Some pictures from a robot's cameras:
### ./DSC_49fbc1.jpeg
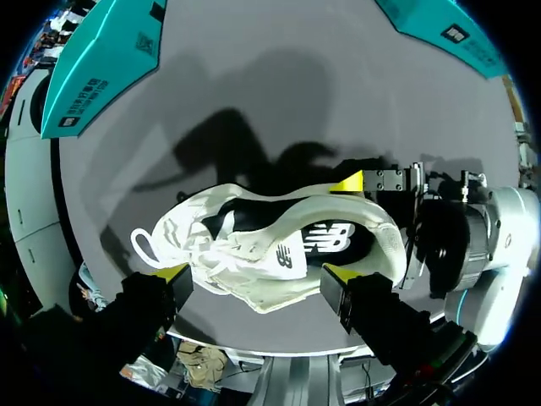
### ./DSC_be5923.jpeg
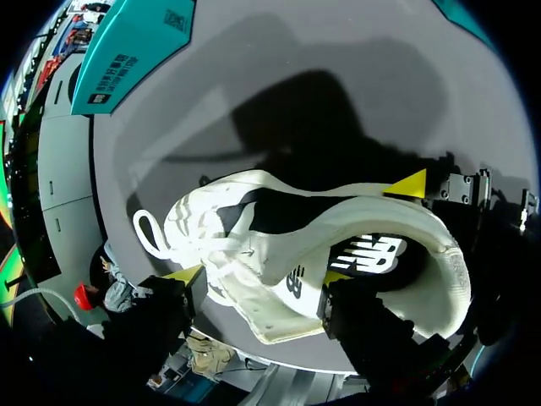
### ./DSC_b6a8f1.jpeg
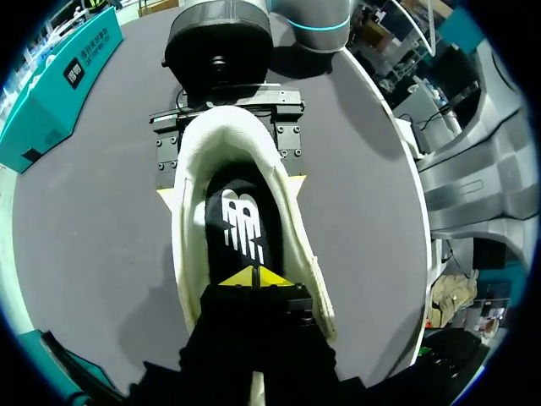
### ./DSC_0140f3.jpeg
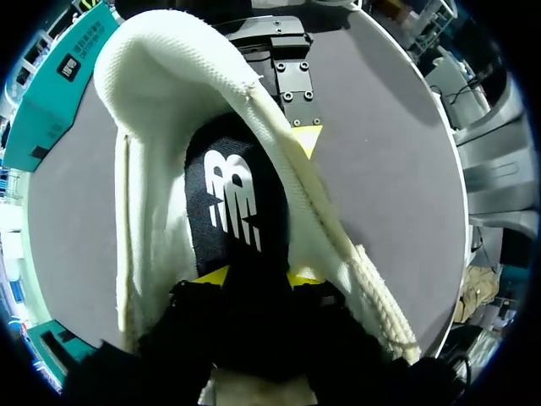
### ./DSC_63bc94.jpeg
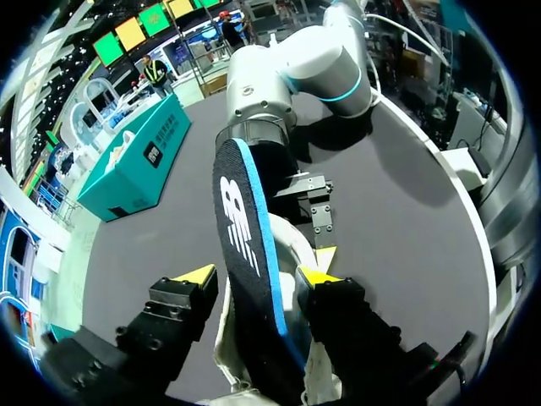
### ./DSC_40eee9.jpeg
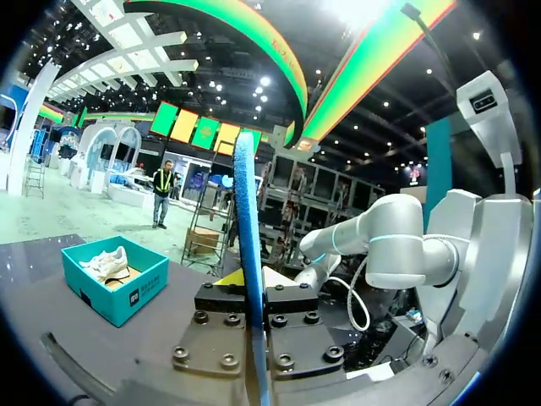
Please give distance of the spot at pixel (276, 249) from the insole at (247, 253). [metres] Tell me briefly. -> Close to 2.307m.
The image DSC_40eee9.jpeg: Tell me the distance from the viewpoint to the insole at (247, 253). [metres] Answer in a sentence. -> The camera is 0.079m from the insole at (247, 253).
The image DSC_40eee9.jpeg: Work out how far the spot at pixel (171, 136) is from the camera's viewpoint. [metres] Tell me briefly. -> Around 5.861m.
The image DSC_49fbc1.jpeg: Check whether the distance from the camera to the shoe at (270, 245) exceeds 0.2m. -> no
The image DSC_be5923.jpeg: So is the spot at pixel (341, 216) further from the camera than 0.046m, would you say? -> yes
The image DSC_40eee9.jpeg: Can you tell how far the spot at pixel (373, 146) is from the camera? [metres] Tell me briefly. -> 5.879m or so.
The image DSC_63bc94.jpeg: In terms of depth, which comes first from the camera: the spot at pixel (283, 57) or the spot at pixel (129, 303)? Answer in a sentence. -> The spot at pixel (283, 57) is nearer.
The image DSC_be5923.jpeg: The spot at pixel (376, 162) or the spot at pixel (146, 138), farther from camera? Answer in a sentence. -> The more distant is the spot at pixel (146, 138).
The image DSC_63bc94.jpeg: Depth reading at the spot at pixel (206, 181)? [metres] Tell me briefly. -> Approximately 0.354m.
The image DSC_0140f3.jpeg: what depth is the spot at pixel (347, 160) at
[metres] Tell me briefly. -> About 0.144m from the camera.
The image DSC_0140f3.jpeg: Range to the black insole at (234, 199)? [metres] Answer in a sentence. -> It's 0.102m away.
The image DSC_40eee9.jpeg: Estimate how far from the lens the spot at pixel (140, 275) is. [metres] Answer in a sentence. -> Its depth is about 0.434m.
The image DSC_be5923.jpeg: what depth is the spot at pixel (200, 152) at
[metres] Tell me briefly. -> Estimated at 0.211m.
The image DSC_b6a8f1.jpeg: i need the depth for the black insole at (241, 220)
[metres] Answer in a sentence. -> The camera is 0.136m from the black insole at (241, 220).
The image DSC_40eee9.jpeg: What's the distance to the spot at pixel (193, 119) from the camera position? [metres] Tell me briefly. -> 6.012m or so.
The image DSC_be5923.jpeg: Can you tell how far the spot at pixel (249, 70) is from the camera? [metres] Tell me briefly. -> Close to 0.160m.
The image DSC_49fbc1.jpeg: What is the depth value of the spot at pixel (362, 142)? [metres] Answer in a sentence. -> The depth is 0.182m.
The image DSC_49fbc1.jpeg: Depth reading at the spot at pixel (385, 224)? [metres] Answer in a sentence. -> It's roughly 0.114m from the lens.
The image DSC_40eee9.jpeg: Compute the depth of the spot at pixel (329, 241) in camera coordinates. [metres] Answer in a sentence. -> The spot at pixel (329, 241) sits about 0.515m away.
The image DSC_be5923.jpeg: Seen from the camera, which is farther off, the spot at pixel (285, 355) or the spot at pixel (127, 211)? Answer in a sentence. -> The spot at pixel (127, 211) is more distant.
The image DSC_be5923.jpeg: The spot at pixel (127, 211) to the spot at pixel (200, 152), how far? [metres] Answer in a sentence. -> It's about 0.316m.
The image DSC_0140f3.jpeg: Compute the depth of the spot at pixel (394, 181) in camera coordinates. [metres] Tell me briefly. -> Depth: 0.143m.
